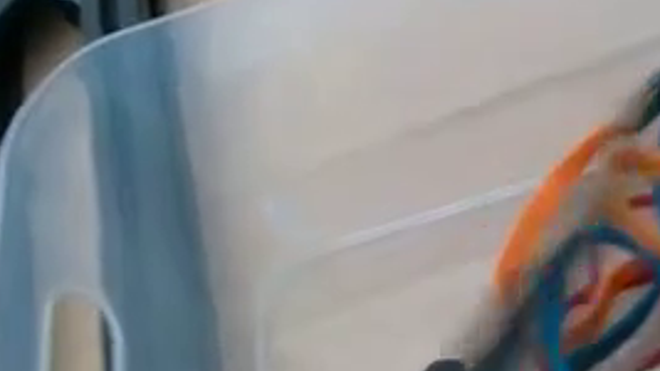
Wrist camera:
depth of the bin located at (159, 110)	268 millimetres
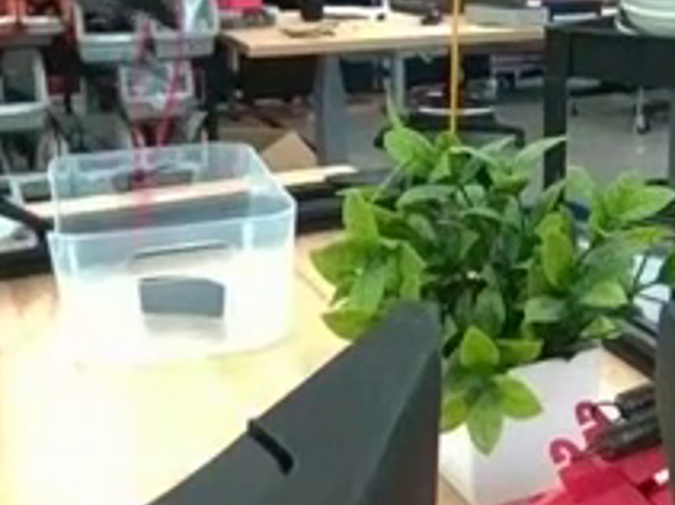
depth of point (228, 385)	555 millimetres
